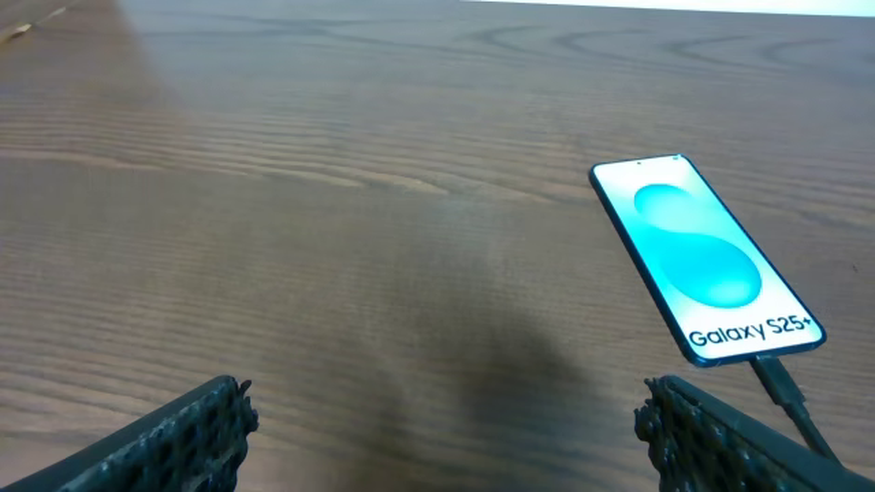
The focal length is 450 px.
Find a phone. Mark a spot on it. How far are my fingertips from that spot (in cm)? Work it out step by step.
Where the fingertips would meet: pixel (436, 404), depth ≈ 9.5 cm
Phone: pixel (736, 315), depth ≈ 23.9 cm
Forward = object depth - fingertip depth = 23.9 - 9.5 = 14.4 cm
Right of the fingertips ≈ 16.1 cm
Down from the fingertips ≈ 0.3 cm
Straight-line distance = √(forward² + right² + down²) = √(14.4² + 16.1² + 0.3²) = 21.6 cm
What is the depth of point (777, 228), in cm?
29.0
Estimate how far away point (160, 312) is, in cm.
25.5
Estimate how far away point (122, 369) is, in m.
0.232
